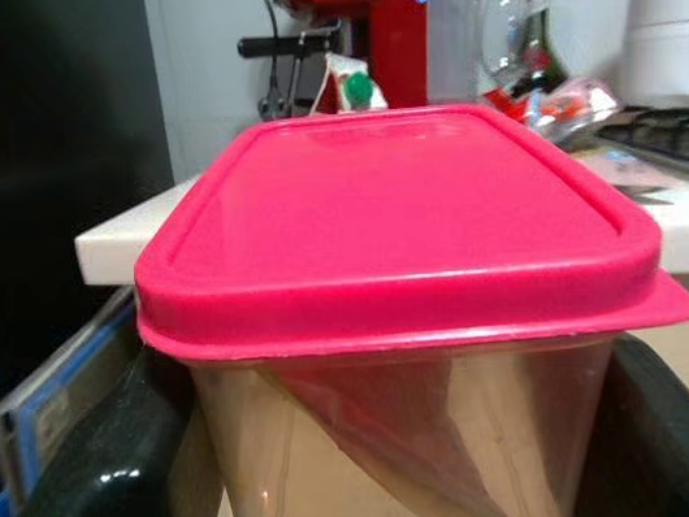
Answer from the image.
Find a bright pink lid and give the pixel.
x=401, y=218
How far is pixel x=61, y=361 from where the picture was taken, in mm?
390
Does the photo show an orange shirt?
No
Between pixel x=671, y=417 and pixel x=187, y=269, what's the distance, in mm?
60
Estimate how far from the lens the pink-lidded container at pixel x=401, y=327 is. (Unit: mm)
57
